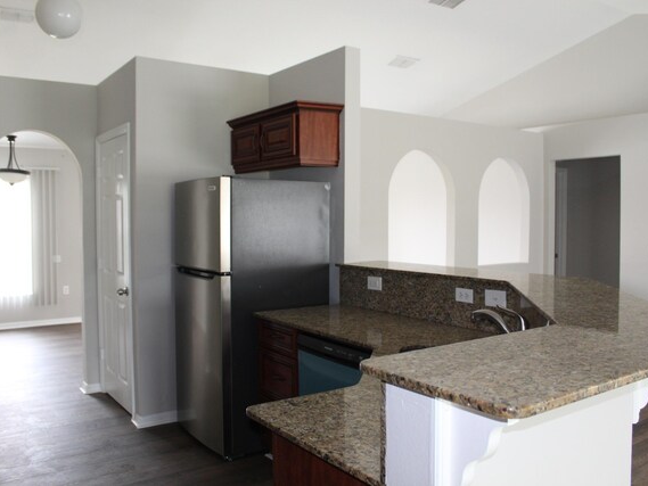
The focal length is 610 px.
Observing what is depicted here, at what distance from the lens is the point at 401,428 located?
3.62 ft

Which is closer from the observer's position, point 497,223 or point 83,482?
point 83,482

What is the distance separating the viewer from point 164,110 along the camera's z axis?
13.4 feet

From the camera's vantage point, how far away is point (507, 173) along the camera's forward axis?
772 cm

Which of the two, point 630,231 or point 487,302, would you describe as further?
point 630,231

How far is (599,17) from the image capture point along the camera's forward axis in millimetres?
6435

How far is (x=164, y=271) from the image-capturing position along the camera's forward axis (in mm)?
4138

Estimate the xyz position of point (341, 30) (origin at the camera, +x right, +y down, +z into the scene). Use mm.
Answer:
(167, -2078, 5945)

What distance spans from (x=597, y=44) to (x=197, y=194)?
17.4ft

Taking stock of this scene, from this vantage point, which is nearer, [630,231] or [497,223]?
[630,231]

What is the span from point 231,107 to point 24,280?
5040mm

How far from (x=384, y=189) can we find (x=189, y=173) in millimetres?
2280

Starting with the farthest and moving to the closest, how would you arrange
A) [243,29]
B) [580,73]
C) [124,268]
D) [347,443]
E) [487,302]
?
[580,73]
[243,29]
[124,268]
[487,302]
[347,443]

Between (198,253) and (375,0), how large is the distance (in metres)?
3.14

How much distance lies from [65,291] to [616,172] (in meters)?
7.50

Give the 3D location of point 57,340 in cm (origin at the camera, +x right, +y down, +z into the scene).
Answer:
(-309, 114, 707)

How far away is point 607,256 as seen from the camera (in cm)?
795

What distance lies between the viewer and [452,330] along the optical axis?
294cm

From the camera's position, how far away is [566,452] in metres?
1.37

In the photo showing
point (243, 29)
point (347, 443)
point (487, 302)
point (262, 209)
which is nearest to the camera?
point (347, 443)

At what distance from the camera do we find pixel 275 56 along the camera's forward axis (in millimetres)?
6161

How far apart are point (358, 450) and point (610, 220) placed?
757cm

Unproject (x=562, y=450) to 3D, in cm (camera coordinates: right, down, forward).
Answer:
(53, 46, 135)
